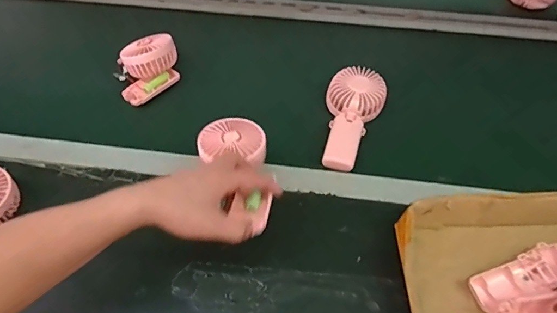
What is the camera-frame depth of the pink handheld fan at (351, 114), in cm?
62.5
